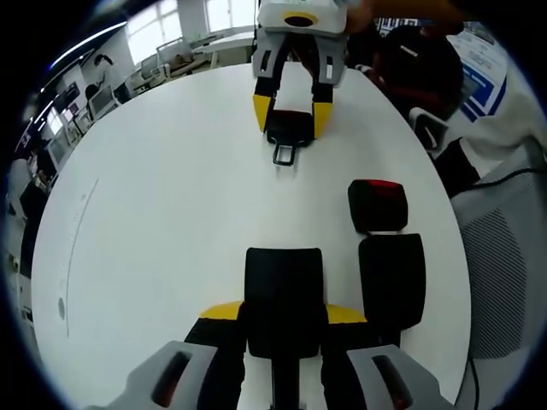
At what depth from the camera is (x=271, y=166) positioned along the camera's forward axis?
180 mm

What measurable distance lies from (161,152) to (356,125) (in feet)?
0.91

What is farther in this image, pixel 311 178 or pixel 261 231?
pixel 311 178

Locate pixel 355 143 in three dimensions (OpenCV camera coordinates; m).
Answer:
(0.096, -0.094, 0.201)

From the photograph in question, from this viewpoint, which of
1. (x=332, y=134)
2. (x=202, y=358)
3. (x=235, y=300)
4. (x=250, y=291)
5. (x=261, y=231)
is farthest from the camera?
(x=332, y=134)

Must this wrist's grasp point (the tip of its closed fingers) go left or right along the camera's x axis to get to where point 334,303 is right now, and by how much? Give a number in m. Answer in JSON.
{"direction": "right", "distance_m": 0.037}

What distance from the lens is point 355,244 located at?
0.468 ft

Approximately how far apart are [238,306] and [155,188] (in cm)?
16.8

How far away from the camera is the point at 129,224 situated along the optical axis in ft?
0.50

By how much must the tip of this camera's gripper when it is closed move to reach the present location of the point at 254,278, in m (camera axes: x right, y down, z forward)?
(-0.019, -0.022, -0.014)

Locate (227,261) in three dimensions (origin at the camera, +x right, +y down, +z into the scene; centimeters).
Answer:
(-4.2, 3.5, 13.7)

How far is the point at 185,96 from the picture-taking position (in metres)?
0.29

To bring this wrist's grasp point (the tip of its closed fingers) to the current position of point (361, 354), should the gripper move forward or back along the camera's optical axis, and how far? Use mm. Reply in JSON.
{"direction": "back", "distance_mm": 66}

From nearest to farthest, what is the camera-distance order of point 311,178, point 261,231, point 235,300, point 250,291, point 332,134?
point 250,291
point 235,300
point 261,231
point 311,178
point 332,134

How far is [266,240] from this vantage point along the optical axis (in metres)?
0.14

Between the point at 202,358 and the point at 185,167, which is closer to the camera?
the point at 202,358

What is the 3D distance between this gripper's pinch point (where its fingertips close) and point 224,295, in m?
0.05

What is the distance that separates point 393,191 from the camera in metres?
0.13

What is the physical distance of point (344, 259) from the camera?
137mm

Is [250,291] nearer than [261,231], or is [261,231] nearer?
[250,291]

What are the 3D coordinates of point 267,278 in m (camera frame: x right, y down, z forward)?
(-0.008, 0.036, 0.101)

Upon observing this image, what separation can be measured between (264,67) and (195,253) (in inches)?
7.87

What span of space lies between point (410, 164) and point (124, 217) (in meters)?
0.37

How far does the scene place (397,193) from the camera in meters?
0.13

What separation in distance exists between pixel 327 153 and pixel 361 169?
0.04 metres

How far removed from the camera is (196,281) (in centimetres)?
12.9

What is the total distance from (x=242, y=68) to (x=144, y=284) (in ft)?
1.70
